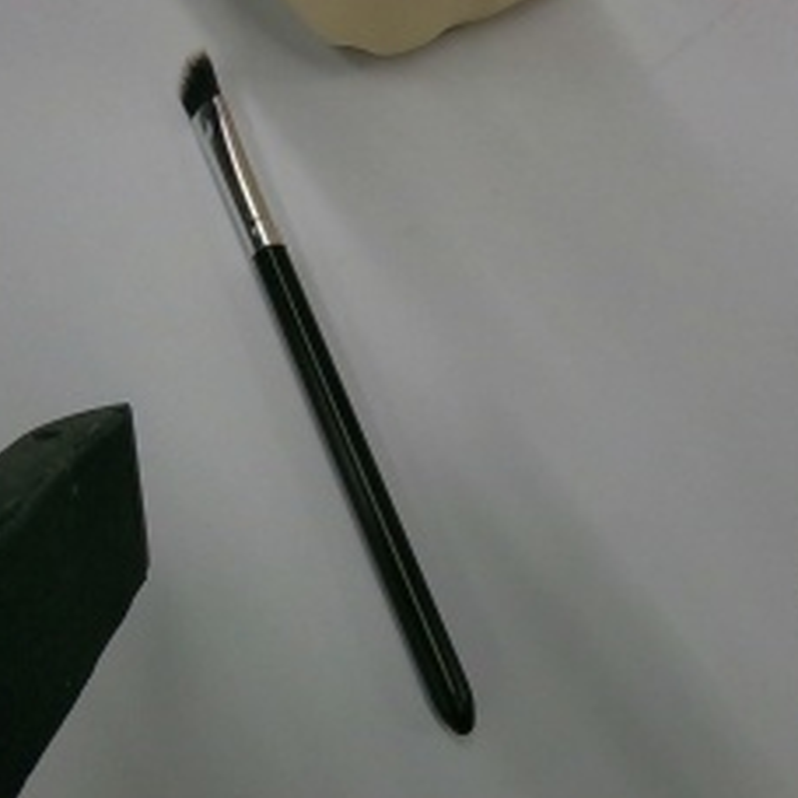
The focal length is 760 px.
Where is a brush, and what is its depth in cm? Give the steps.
Pixel: (323, 390)
Edge pixels: (189, 65), (467, 734)
Size in pixels = √((467 - 189)² + (734 - 65)²) = 724 px
Real size ≈ 15.9 cm
Depth = focal length · real size / size in pixels = 760 · 15.9 / 724 = 16.7 cm
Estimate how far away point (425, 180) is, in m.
0.177
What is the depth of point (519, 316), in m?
0.167
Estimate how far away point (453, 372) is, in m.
0.161
